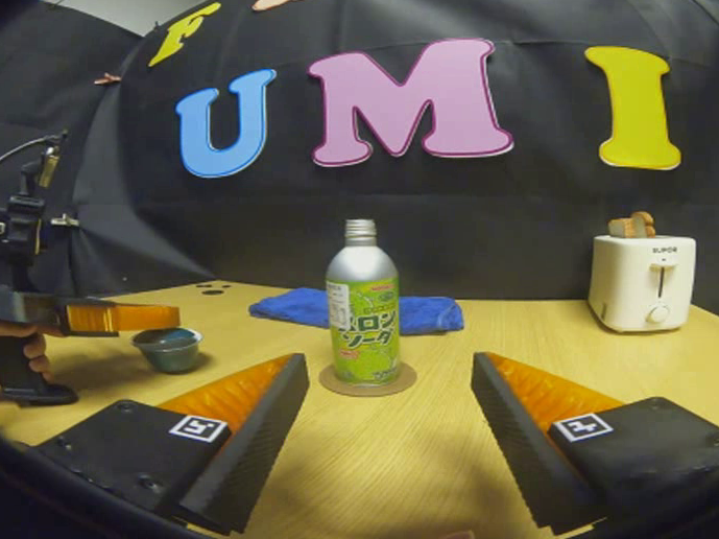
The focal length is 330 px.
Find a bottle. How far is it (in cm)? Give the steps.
Pixel: (362, 273)
Opposite edges: (329, 302), (398, 302)
Span in the image = 398 − 329 = 69 px
Physical span ≈ 6.2 cm
Distance from the camera = focal length × physical span ÷ span in the image = 330 × 6.2 ÷ 69 = 29.7 cm
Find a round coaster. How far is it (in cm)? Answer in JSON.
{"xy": [330, 379], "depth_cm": 32.0}
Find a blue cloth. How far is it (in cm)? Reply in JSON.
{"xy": [432, 314], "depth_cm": 50.1}
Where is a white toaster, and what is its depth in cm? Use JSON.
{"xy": [641, 288], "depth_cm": 34.8}
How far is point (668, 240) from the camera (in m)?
0.332
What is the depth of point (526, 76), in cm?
48.6
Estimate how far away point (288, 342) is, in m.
0.427
